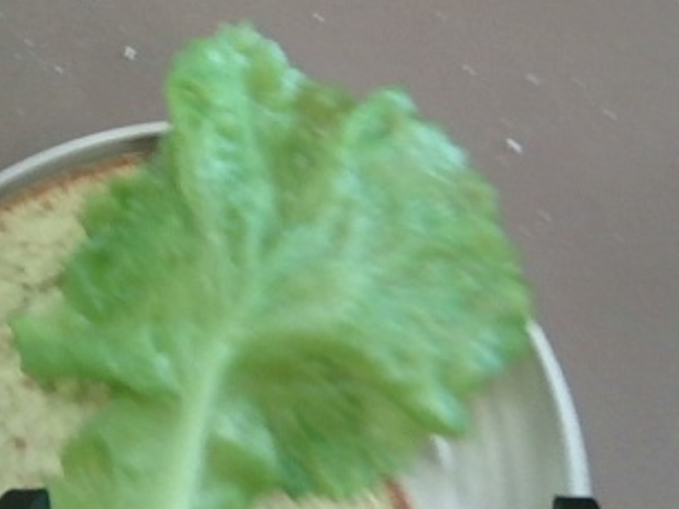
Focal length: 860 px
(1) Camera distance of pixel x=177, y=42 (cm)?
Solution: About 27.8 centimetres.
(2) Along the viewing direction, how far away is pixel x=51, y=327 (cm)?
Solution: Approximately 21.4 centimetres.
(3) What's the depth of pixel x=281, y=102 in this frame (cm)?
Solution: Roughly 22.0 centimetres.
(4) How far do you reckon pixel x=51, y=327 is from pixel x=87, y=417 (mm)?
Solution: They're about 25 millimetres apart.
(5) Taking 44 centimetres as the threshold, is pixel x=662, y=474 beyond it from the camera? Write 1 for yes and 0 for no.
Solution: 0
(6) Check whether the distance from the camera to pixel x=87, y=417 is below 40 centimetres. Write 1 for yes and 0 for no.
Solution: 1
